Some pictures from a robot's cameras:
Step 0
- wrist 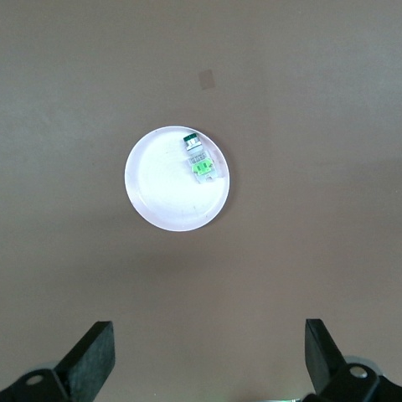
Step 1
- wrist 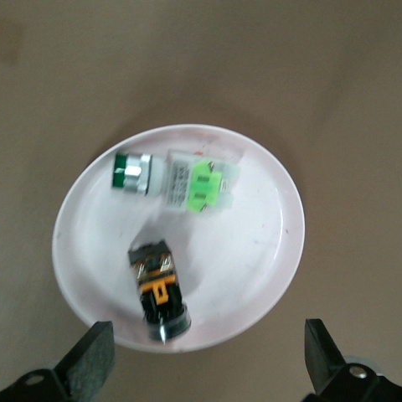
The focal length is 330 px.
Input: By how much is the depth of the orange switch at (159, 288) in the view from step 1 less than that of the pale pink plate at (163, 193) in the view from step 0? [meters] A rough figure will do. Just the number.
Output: 0.36
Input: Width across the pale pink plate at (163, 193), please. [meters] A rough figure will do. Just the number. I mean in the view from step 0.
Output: 0.19
